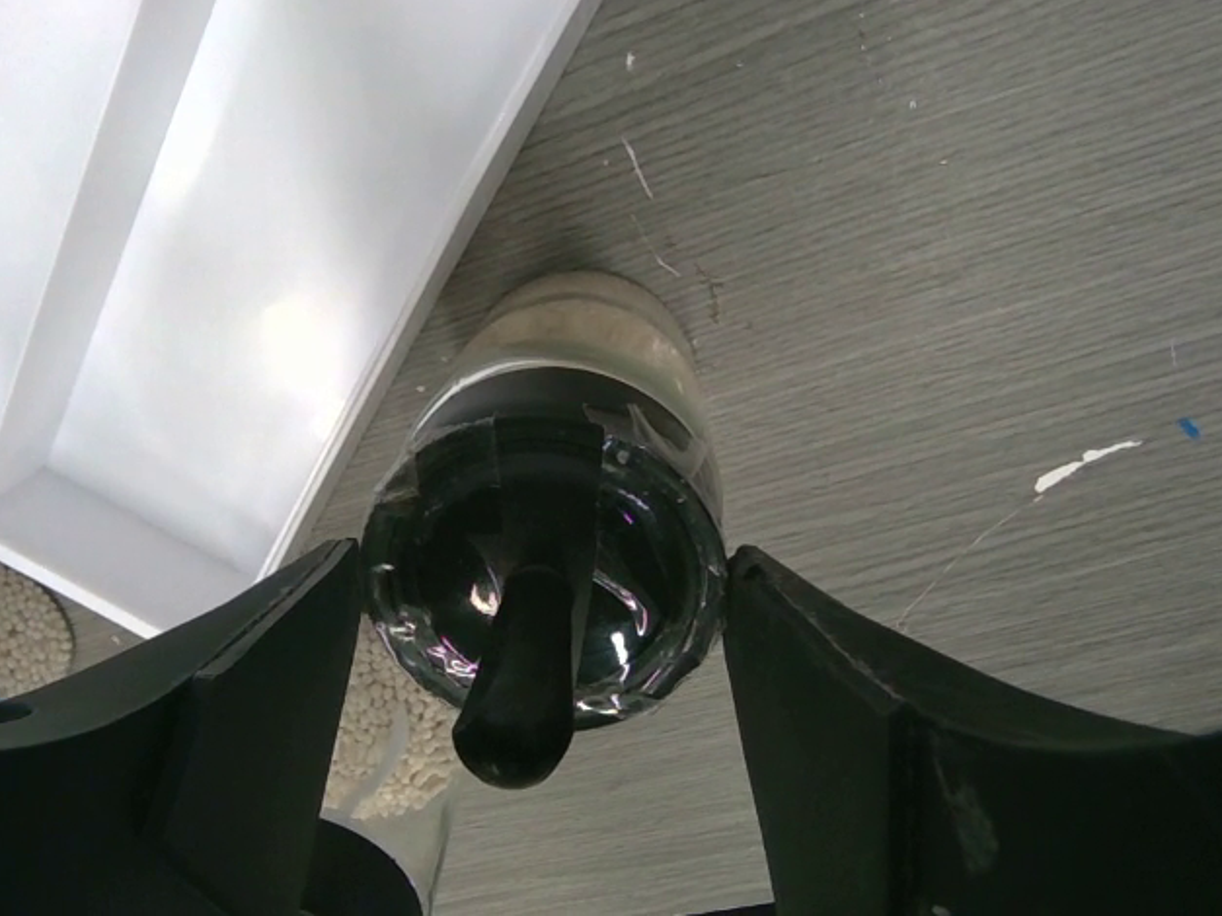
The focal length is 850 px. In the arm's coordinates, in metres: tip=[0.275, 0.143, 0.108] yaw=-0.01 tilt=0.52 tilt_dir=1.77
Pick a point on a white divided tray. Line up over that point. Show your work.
White divided tray: at (110, 193)
Spot straight below the gripper: (533, 560)
Offset right in the picture ≈ -0.123 m
Offset up in the picture ≈ 0.056 m
Picture right, in the arm's axes = (cos(yaw), sin(yaw)) = (cos(-0.01), sin(-0.01)) = (1.000, -0.010)
Picture up, in the arm's axes = (-sin(yaw), cos(yaw)) = (0.010, 1.000)
Move = offset right * picture right + offset up * picture up = -0.123 * (1.000, -0.010) + 0.056 * (0.010, 1.000) = (-0.122, 0.057) m
Target = tip + move = (0.275, 0.143) + (-0.122, 0.057) = (0.153, 0.200) m
Distance to move = sqrt((-0.122)^2 + 0.057^2) = 0.135 m
Already lined up (within 0.02 m)? 0.135 >= 0.02, so no
